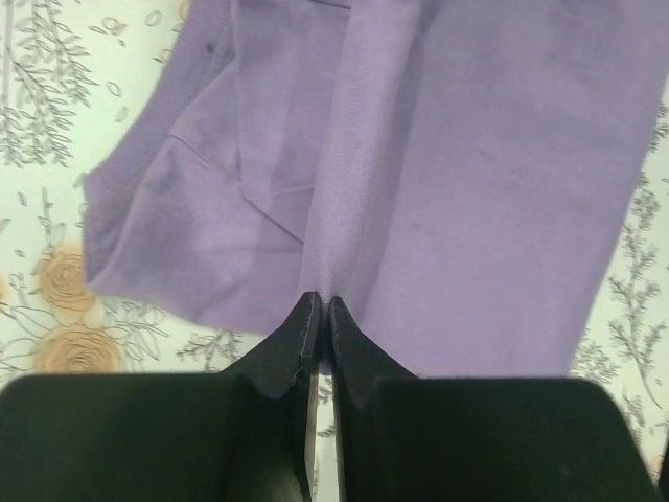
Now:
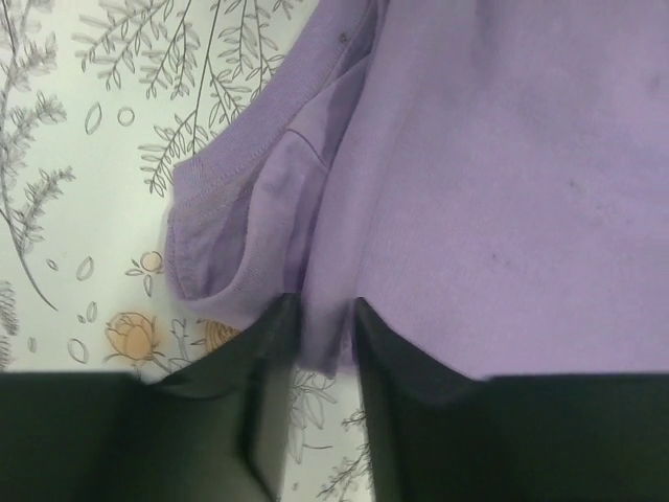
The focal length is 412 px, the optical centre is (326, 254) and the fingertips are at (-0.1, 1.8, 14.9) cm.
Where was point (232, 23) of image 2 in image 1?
[24, 14]
